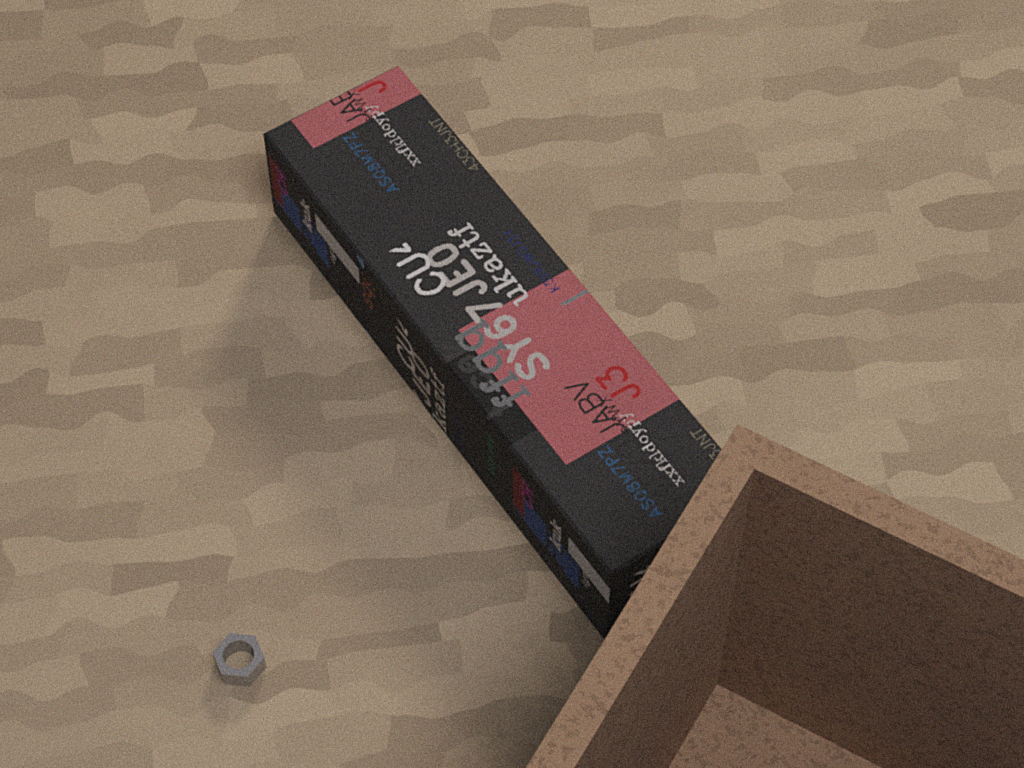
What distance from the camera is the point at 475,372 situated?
2.180 ft

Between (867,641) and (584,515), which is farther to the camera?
(584,515)

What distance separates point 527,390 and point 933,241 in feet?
0.52

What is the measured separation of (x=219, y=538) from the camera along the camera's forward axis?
0.68m

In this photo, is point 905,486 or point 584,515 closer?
point 584,515

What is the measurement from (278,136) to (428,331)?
0.09m

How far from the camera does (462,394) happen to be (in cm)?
66.6

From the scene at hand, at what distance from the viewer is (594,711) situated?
52.1 cm

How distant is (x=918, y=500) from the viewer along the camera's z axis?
689 millimetres

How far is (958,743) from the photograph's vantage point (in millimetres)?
606

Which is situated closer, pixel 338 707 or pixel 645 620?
pixel 645 620

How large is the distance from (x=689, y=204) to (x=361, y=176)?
0.367 ft

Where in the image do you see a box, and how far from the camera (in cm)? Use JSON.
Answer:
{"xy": [492, 335], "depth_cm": 67.1}

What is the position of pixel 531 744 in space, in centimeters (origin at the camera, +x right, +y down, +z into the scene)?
(0.5, 10.0, 64.7)

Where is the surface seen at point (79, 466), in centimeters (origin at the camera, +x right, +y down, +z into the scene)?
(-12.8, 2.4, 69.5)

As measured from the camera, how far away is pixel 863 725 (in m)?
0.63

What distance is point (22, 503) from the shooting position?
2.258 ft

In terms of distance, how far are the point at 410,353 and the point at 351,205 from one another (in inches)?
1.89
